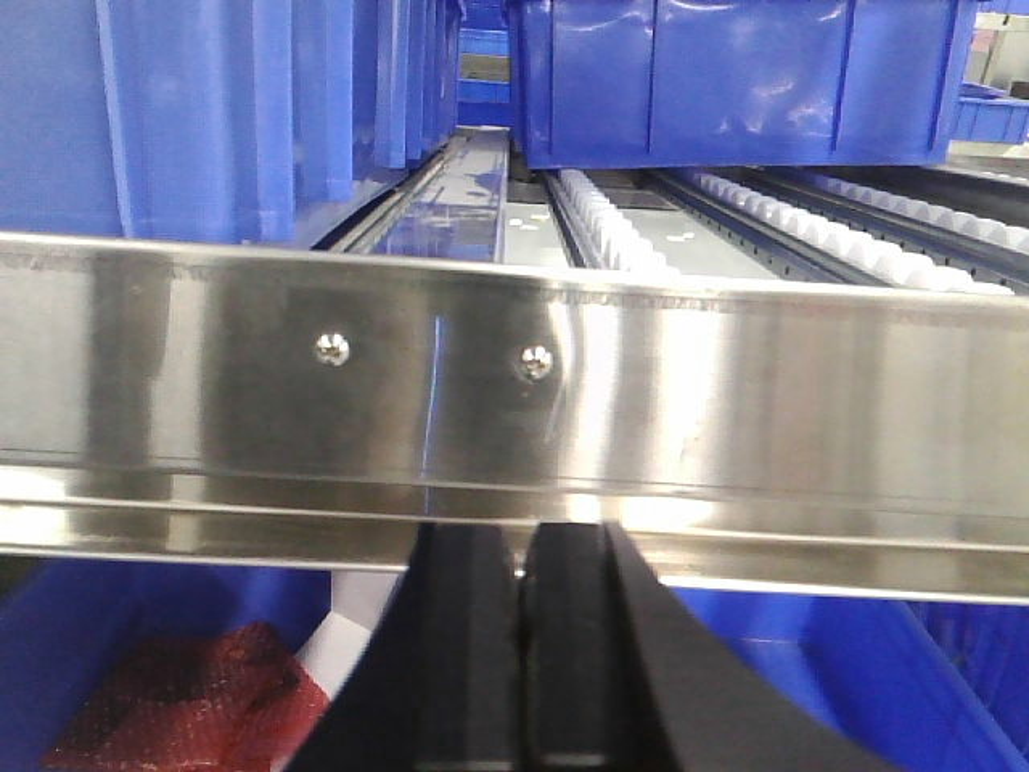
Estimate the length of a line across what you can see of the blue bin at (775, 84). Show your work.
Physical size ~ 44.2 cm
Opposite edges: (515, 84), (962, 84)
Apparent size = 962 - 515 = 447 px
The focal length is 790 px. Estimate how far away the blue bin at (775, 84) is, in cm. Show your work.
Depth = focal length * physical size / apparent size = 790 * 44.2 / 447 = 78.1 cm
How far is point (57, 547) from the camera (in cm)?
23.4
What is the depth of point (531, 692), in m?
0.08
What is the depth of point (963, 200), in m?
0.78
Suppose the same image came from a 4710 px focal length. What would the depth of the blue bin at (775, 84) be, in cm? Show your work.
Depth = focal length * physical size / apparent size = 4710 * 44.2 / 447 = 465.7 cm
